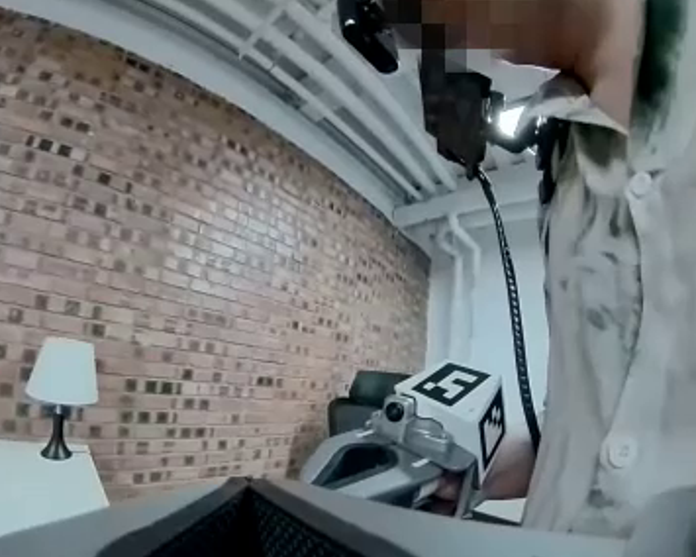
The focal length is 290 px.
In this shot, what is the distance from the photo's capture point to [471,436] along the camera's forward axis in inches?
7.97

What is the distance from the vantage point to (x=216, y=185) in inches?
46.77

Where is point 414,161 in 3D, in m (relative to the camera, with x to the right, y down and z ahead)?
(0.456, -0.762, 2.040)

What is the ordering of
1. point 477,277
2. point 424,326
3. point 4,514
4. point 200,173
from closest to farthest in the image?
point 4,514
point 200,173
point 477,277
point 424,326

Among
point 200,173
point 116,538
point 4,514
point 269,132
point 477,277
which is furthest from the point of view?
point 477,277

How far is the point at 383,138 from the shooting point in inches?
71.40

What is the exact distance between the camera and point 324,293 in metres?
1.685

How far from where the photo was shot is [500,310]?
2424mm

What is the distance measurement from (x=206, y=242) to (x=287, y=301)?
500mm

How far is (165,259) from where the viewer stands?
949 mm

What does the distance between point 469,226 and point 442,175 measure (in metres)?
0.511

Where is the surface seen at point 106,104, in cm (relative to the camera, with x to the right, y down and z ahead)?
(-82.1, -72.0, 82.4)

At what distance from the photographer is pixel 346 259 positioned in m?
1.895

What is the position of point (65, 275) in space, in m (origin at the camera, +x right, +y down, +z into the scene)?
(-0.848, -0.053, 0.646)

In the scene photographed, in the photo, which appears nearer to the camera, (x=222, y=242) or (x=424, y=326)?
(x=222, y=242)

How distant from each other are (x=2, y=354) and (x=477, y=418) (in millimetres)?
1081

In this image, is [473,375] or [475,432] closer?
[475,432]

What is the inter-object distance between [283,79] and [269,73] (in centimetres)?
24.9

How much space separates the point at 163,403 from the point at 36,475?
52.3 cm

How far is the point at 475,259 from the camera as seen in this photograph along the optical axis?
8.526 ft

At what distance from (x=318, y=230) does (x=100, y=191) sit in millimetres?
1136

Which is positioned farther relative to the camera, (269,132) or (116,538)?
(269,132)

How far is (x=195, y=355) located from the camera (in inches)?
38.90
